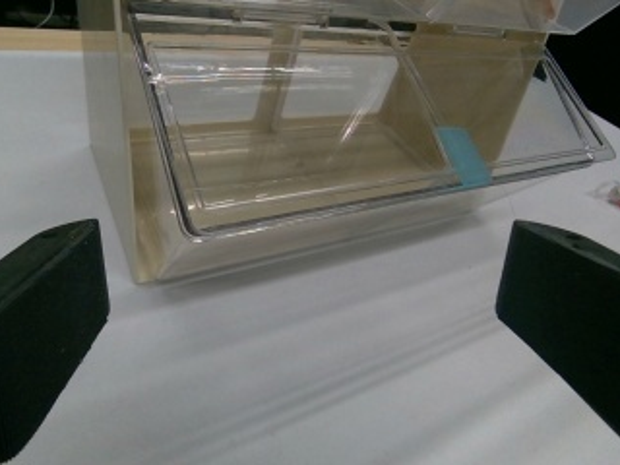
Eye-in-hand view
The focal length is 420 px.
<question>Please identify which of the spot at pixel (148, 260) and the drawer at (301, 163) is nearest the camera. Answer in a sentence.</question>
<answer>In the comparison between the spot at pixel (148, 260) and the drawer at (301, 163), the closer to the camera is the spot at pixel (148, 260).</answer>
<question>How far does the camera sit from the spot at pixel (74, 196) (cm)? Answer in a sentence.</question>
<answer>From the lens, the spot at pixel (74, 196) is about 24.8 centimeters away.</answer>
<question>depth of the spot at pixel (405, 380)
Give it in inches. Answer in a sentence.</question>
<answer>In camera coordinates, the spot at pixel (405, 380) has a depth of 8.4 inches.</answer>
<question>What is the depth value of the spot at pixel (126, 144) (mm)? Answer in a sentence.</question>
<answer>The z-distance from the camera to the spot at pixel (126, 144) is 182 millimeters.</answer>
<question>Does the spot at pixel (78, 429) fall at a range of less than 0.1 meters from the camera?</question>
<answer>No.</answer>
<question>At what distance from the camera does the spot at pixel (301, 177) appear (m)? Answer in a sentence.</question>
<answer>From the lens, the spot at pixel (301, 177) is about 0.284 meters away.</answer>
